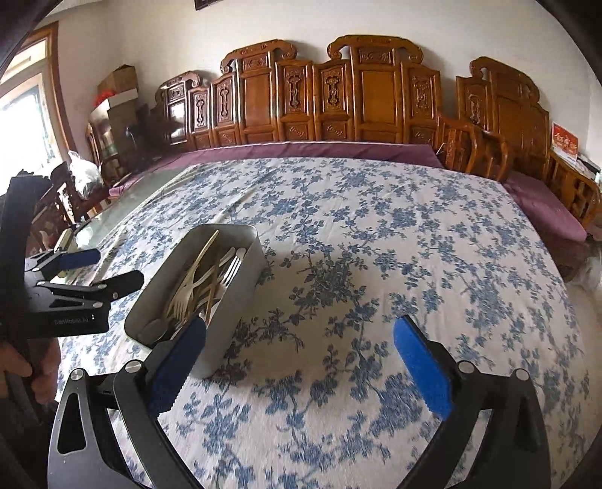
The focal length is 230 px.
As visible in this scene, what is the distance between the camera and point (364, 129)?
1.067m

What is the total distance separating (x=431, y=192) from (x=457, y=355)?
37.5cm

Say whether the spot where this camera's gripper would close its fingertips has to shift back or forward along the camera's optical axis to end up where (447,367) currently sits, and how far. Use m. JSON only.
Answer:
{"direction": "back", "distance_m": 0.062}

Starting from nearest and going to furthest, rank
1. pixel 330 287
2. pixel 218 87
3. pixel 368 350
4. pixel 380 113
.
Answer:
pixel 368 350
pixel 330 287
pixel 380 113
pixel 218 87

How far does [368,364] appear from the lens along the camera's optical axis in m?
0.209

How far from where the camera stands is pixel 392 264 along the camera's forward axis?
305 mm

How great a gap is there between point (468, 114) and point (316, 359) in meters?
1.352

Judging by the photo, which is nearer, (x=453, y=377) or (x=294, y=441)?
(x=453, y=377)

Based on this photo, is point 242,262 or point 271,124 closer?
point 242,262

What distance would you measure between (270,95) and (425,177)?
1.074m

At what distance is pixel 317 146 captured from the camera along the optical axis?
1054mm

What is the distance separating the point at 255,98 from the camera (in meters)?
1.145

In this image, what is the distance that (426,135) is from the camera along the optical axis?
96.7 centimetres

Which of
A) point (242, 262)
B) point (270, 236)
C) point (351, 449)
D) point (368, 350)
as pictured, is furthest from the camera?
point (270, 236)

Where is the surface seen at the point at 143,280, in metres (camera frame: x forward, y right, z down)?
(0.165, -0.134, 0.023)

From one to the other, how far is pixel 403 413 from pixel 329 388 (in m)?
0.079

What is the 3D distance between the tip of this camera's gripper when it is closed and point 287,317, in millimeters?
141

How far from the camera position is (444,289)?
0.261 meters

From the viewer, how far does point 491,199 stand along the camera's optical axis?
41.1cm

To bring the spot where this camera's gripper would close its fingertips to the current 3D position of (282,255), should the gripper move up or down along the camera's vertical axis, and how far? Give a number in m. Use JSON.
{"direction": "up", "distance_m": 0.034}

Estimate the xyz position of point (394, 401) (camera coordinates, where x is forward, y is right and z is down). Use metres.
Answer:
(0.175, 0.090, 0.140)

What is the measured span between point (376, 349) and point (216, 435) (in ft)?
0.613

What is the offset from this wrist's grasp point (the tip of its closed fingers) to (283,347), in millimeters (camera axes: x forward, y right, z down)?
(106, -19, 64)

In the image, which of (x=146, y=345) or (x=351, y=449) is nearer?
(x=351, y=449)

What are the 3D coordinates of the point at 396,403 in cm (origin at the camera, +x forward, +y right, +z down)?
(17.3, 9.2, 14.2)

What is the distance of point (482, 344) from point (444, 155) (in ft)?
3.127

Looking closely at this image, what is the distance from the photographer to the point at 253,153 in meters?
1.095
